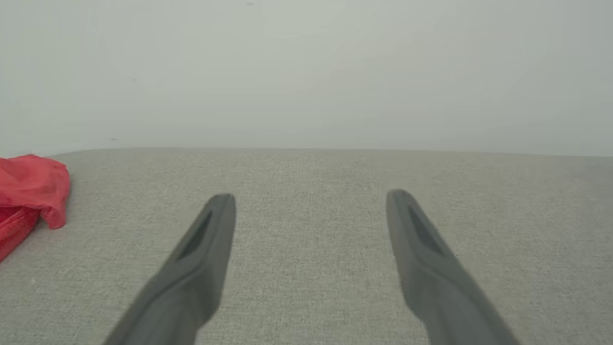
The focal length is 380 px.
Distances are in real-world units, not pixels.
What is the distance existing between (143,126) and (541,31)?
0.688 meters

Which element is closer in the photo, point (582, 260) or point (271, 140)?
point (582, 260)

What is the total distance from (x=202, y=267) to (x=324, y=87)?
584mm

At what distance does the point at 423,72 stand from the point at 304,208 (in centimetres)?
37.8

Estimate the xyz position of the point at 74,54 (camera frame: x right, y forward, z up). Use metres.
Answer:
(-0.384, 0.645, 0.196)

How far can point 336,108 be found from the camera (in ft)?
2.138

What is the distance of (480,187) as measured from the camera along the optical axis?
38.6 centimetres

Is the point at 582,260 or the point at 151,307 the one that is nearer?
the point at 151,307

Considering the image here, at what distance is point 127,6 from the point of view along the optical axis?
0.603 m

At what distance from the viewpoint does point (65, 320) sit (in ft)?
0.829

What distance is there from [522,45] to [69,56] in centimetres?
74.1

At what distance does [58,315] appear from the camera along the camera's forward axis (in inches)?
10.09

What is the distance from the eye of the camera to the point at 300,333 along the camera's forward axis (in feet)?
0.772

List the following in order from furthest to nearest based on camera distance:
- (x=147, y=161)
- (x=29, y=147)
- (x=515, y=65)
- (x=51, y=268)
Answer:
1. (x=29, y=147)
2. (x=515, y=65)
3. (x=147, y=161)
4. (x=51, y=268)

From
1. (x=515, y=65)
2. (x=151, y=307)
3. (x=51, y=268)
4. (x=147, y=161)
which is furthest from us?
(x=515, y=65)

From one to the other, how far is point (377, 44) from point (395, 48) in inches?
1.12

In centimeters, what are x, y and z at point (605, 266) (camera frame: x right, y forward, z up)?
(23.1, 27.5, -7.3)

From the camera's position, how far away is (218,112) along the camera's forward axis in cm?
67.2

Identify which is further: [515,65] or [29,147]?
[29,147]

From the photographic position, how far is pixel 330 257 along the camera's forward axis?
11.57 inches

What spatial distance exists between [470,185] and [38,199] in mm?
405

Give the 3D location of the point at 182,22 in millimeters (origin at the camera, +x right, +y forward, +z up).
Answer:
(-195, 608, 236)

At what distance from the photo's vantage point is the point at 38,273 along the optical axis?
0.958ft
